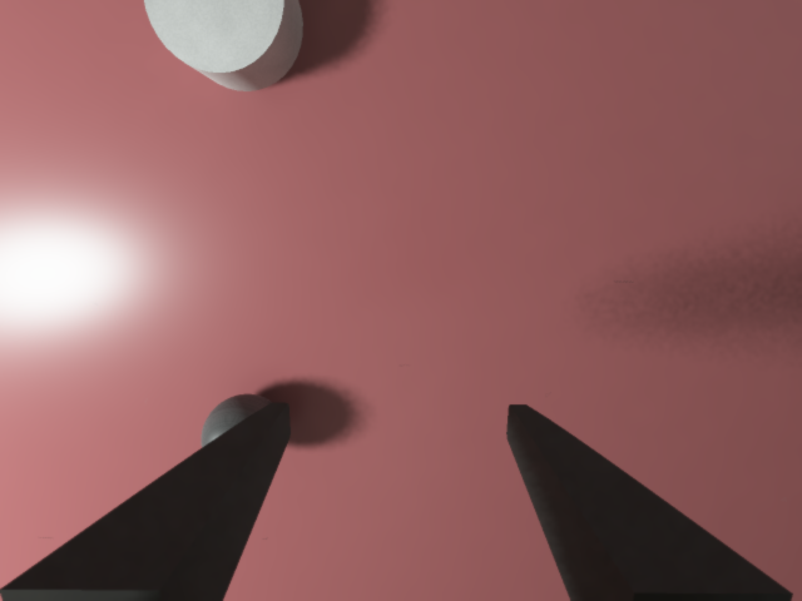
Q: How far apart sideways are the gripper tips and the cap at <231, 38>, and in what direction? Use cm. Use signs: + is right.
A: -6.6
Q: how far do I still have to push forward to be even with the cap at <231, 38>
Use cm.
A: 7.0
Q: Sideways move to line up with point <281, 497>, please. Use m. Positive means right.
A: -0.070
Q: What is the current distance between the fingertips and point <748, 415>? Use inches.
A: 8.3
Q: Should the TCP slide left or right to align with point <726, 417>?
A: right
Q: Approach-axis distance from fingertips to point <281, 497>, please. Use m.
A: 0.095
